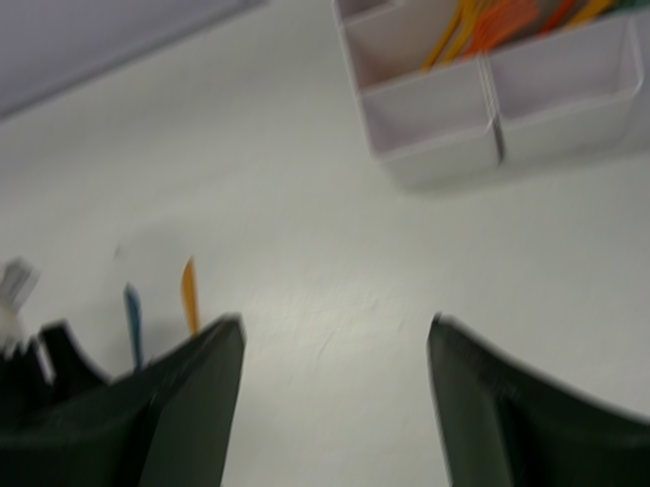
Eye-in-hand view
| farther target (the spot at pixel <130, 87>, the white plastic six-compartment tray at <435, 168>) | The spot at pixel <130, 87> |
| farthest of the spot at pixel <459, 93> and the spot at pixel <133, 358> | The spot at pixel <133, 358> |
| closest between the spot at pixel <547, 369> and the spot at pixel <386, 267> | The spot at pixel <547, 369> |
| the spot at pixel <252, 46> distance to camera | 0.585m |
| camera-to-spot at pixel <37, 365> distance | 0.410m |
